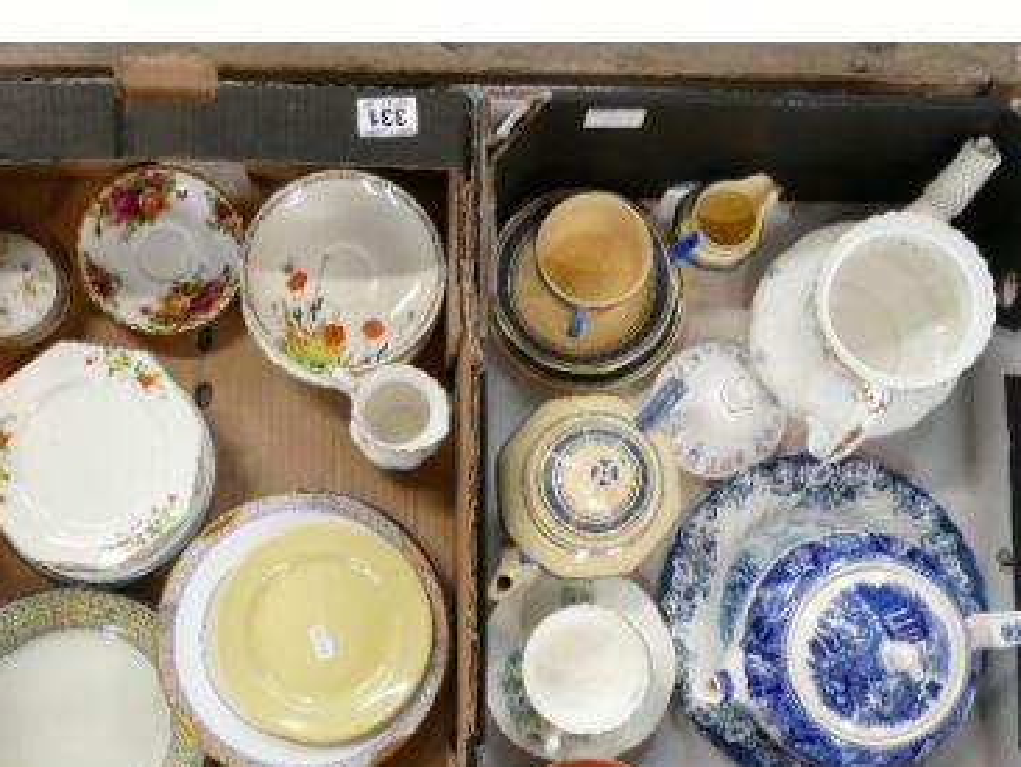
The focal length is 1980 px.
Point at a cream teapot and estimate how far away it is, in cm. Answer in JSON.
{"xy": [877, 313], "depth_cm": 146.4}
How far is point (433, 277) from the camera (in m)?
1.501
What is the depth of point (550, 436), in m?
1.438
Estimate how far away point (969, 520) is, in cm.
155.0
